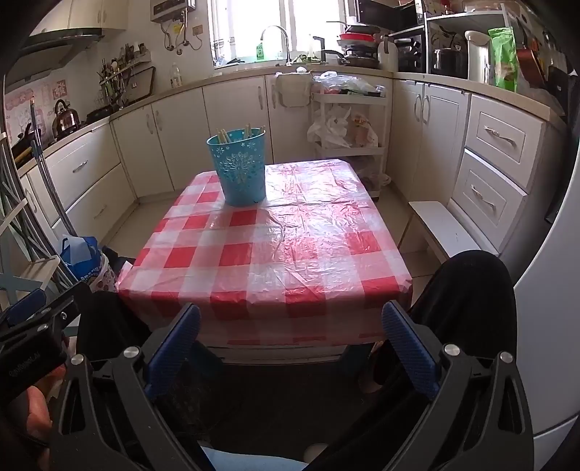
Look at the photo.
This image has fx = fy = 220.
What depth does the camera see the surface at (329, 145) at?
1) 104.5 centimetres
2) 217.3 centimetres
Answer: 1
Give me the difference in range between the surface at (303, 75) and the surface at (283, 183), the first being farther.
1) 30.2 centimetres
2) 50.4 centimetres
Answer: 1
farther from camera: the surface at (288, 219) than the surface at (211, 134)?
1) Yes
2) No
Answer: 2
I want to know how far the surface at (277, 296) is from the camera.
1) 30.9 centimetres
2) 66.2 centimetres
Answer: 1
